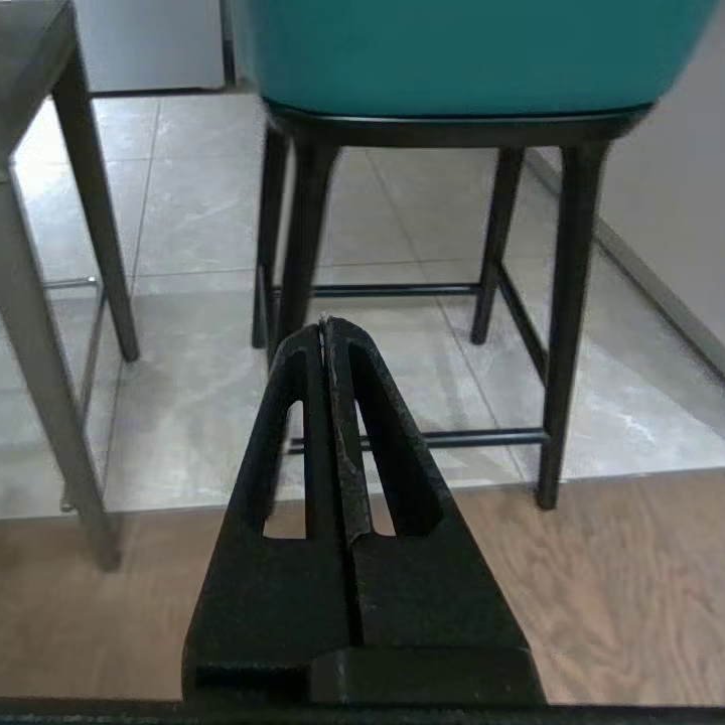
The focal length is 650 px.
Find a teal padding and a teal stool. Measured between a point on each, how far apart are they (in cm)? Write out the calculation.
Teal padding: at (342, 56), depth ~ 49.5 cm
Teal stool: at (508, 77), depth ~ 50.5 cm
Offset in the image plane ~ 13.2 cm
Depth offset = 50.5 - 49.5 = 1.0 cm
Total distance = sqrt(offset in the image plane**2 + depth offset**2) = sqrt(13.2**2 + 1.0**2) = 13.2 cm
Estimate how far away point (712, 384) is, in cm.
107.2
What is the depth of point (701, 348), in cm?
111.1
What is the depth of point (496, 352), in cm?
115.1
